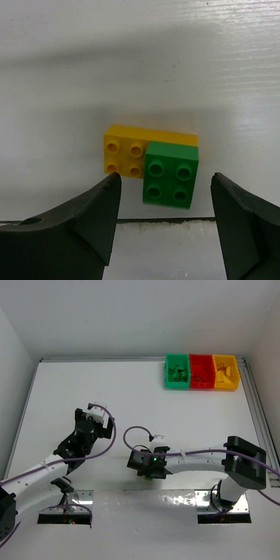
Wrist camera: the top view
Measured sideways from the fingers, the position of the yellow lego @ (122, 154) is 2.7 centimetres to the left.
Along where the gripper points, the separation between its tips and the yellow lego @ (122, 154) is 1.0 centimetres.
Right now, the green lego @ (171, 174) is 1.5 centimetres from the gripper tips.
